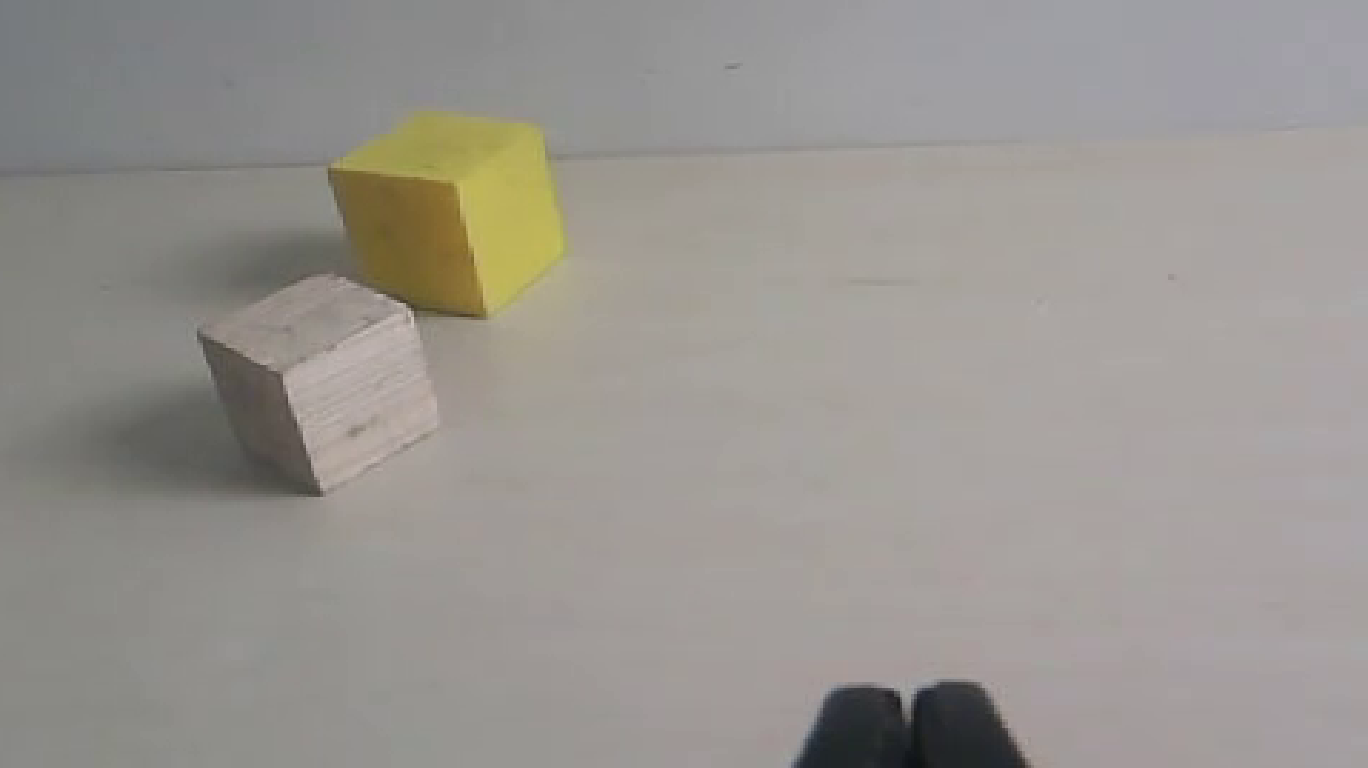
Which side of the photo, top or bottom, should a crop start from so that the large pale wood cube at (318, 366) disappears before the yellow cube at (446, 204)? -> bottom
A puck slides from the yellow cube at (446, 204) horizontally toward the right border of the image. Will it go over the image's central vertical line? -> yes
